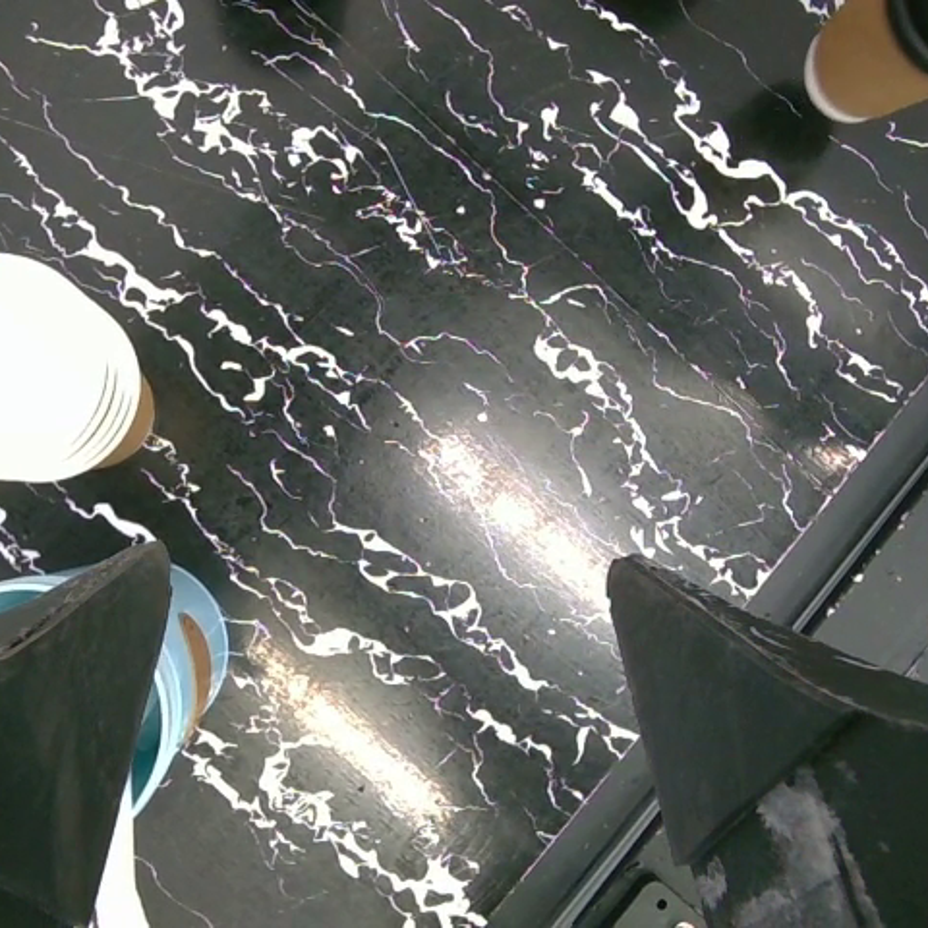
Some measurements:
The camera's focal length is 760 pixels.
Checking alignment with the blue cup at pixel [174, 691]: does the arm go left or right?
left
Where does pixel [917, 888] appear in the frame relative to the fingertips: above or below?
below
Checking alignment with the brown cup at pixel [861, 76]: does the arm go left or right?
right
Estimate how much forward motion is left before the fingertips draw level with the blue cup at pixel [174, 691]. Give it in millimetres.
approximately 40mm
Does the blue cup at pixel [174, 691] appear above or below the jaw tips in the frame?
below
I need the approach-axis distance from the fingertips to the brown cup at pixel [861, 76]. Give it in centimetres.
approximately 34.8cm
